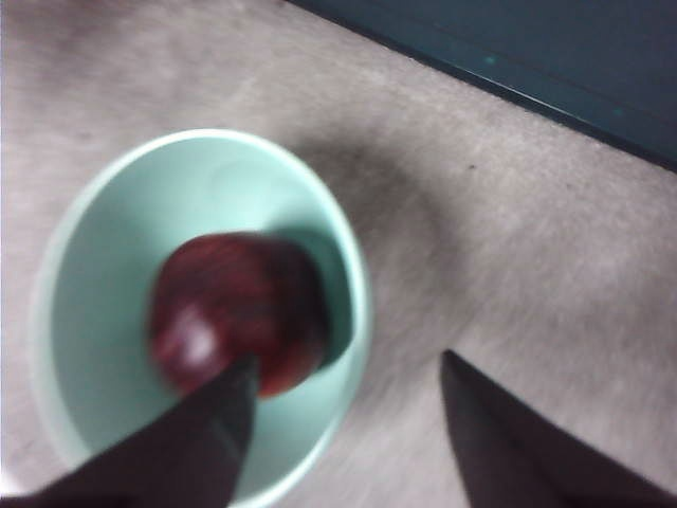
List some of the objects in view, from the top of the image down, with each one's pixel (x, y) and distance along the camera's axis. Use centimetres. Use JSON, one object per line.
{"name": "dark blue panel", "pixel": [606, 70], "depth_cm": 16.7}
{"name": "dark red fruit", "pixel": [218, 300], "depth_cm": 14.5}
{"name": "light green bowl", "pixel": [95, 383], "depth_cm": 17.4}

